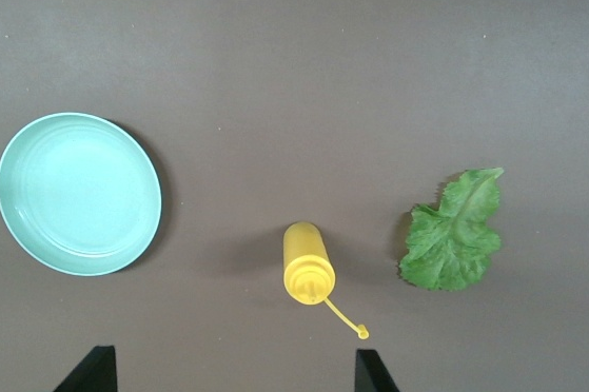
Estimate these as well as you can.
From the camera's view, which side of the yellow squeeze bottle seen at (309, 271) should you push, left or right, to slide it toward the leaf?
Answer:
left
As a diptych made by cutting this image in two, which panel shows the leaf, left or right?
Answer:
right
